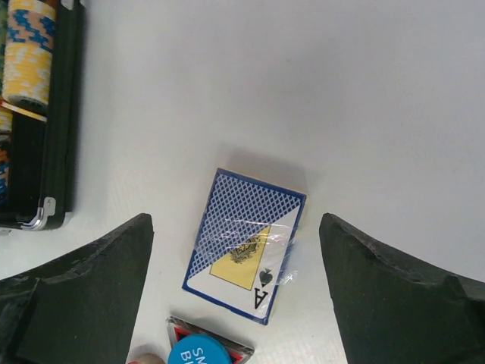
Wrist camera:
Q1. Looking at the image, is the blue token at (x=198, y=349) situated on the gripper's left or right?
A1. Left, no doubt.

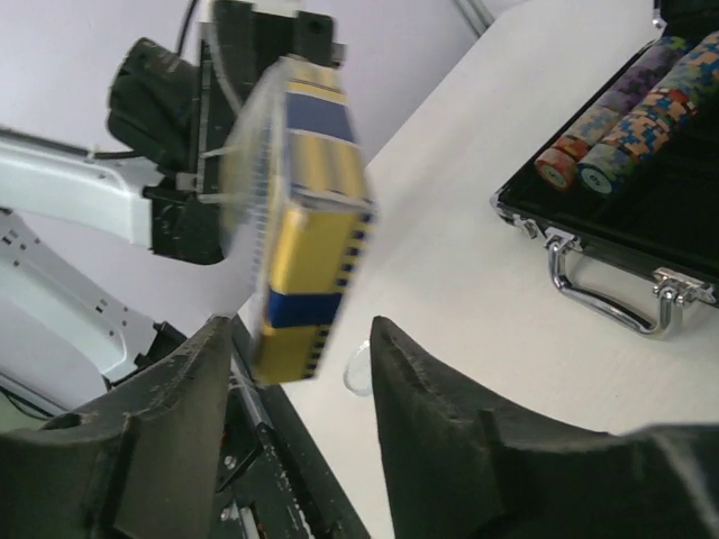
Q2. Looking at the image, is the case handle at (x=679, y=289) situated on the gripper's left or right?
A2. Right, no doubt.

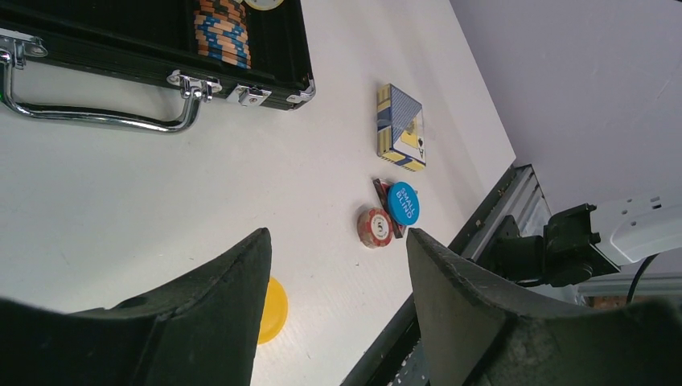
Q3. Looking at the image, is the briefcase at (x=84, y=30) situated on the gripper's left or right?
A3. Left, no doubt.

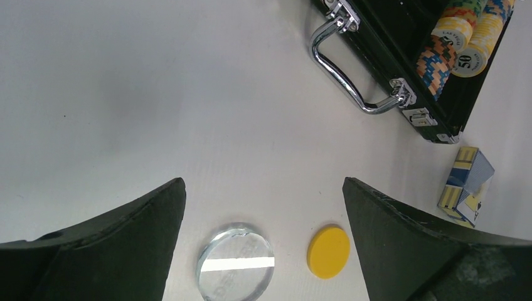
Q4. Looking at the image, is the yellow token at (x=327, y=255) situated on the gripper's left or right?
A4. Right, no doubt.

